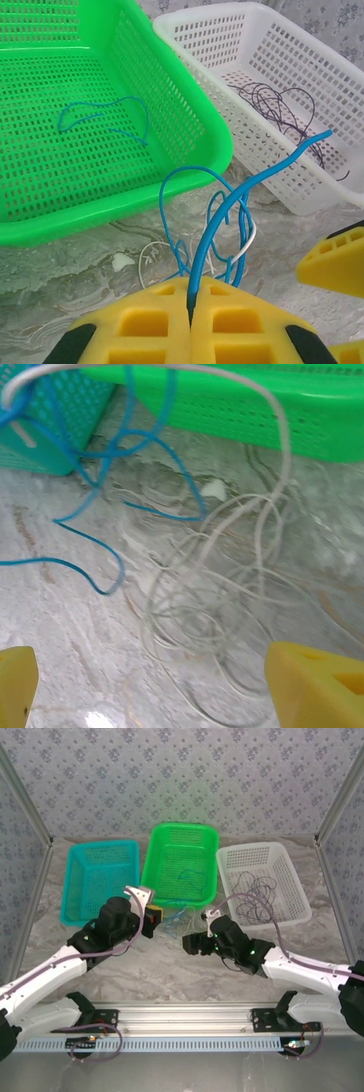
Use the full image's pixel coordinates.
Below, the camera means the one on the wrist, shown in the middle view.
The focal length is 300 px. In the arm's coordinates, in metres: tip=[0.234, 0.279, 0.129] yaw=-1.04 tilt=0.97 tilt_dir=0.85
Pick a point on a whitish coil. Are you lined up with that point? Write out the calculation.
Whitish coil: pixel (222, 592)
Going straight down, the gripper lands at: (225, 673)
Error right in the image ≈ 0.005 m
Error up in the image ≈ 0.053 m
Image right, in the arm's axes = (cos(yaw), sin(yaw)) = (cos(-1.04), sin(-1.04)) = (0.506, -0.862)
Image up, in the arm's axes = (-sin(yaw), cos(yaw)) = (0.862, 0.506)
Move = error right × image right + error up × image up = 0.005 × (0.506, -0.862) + 0.053 × (0.862, 0.506) = (0.048, 0.023) m
Goal = tip + move = (0.234, 0.279) + (0.048, 0.023) = (0.282, 0.302) m
Distance to move = √(0.048² + 0.023²) = 0.053 m
Lined up (within 0.02 m)? 0.053 ≥ 0.02, so no
